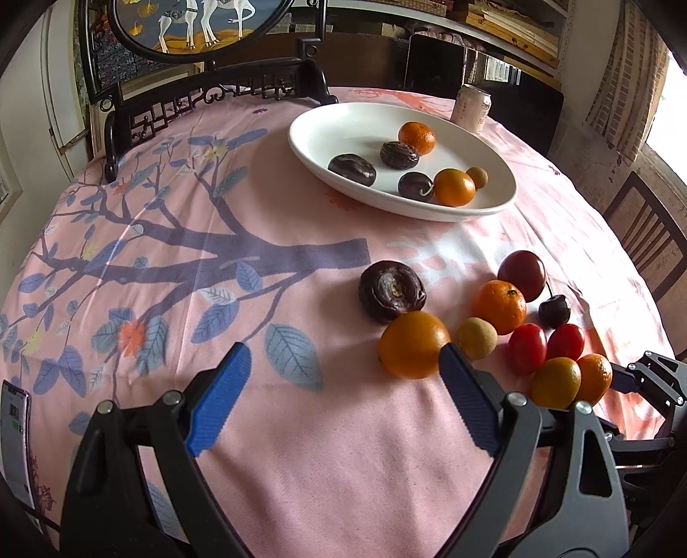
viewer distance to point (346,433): 11.5 centimetres.
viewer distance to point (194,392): 7.3 centimetres.
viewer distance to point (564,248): 22.3 centimetres.
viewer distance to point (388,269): 15.8 centimetres.
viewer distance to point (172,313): 14.4 centimetres.
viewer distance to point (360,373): 13.6 centimetres.
